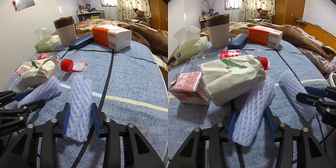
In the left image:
The breadth of the red cap at pixel (67, 65) is about 30 mm.
Measured from the camera, the red cap at pixel (67, 65) is 166 mm away.
